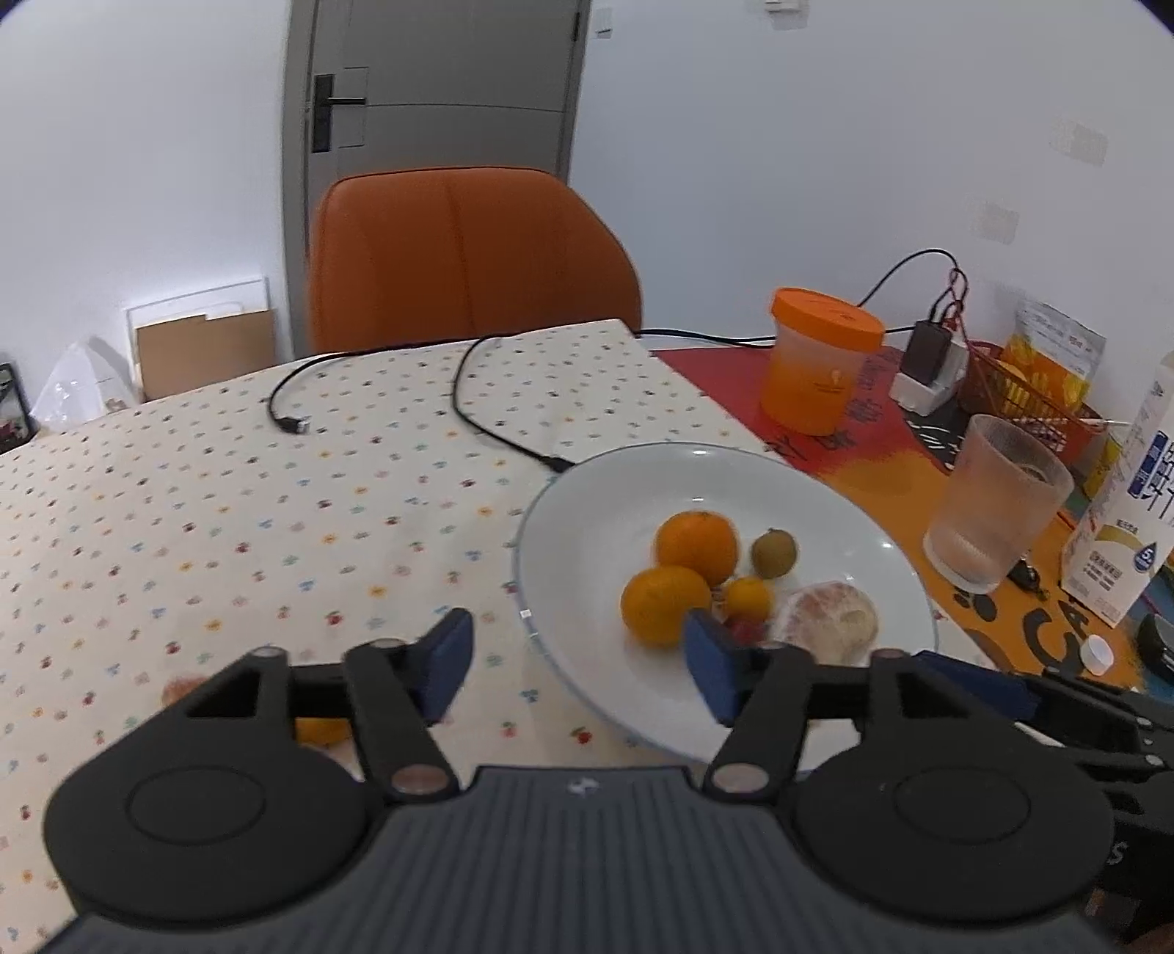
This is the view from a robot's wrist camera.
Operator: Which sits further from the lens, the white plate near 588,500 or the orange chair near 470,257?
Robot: The orange chair is farther.
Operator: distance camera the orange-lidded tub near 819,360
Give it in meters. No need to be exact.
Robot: Roughly 0.40 m.
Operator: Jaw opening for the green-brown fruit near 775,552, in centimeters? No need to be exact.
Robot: The green-brown fruit near 775,552: about 3 cm.
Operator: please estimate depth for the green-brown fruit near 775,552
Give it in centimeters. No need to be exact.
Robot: 27 cm.
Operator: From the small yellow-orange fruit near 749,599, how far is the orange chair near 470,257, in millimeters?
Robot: Straight line: 568 mm.
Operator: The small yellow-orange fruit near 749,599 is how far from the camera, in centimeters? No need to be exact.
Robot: I'd estimate 23 cm.
